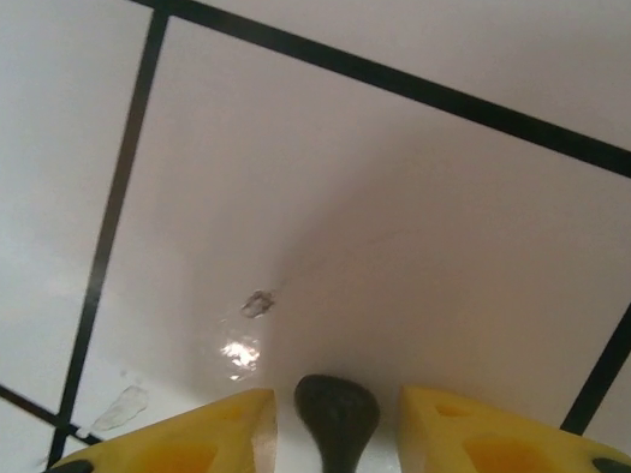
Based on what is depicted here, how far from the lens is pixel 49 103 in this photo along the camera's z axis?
10.2 centimetres

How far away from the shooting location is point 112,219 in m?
0.10

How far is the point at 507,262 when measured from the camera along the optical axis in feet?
0.27

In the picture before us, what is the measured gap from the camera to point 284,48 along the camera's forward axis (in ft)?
0.28

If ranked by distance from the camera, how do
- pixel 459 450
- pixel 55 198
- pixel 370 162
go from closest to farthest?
pixel 459 450 → pixel 370 162 → pixel 55 198

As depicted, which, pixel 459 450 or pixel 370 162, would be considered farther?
pixel 370 162

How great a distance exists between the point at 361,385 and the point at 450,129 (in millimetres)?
51

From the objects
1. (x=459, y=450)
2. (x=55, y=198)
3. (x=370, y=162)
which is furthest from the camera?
(x=55, y=198)

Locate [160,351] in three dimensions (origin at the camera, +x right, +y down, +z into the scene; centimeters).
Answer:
(-3.4, 2.5, 10.5)

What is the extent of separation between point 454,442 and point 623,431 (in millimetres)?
37

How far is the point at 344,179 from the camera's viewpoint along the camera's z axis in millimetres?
87

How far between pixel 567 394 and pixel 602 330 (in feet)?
0.04

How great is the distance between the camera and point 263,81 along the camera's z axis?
0.09m

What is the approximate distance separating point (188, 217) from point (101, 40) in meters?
0.04

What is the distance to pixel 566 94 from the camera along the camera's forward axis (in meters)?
0.07

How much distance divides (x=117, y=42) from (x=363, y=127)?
0.05m

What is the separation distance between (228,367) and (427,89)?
0.07 meters

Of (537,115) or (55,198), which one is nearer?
(537,115)

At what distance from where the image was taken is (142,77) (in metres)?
0.10

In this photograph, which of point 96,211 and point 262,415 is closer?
point 262,415

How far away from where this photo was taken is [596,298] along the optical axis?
0.259ft

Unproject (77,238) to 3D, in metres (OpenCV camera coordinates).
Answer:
(-0.053, 0.000, 0.106)

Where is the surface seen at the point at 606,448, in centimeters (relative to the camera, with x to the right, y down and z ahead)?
(4.0, 3.0, 6.4)
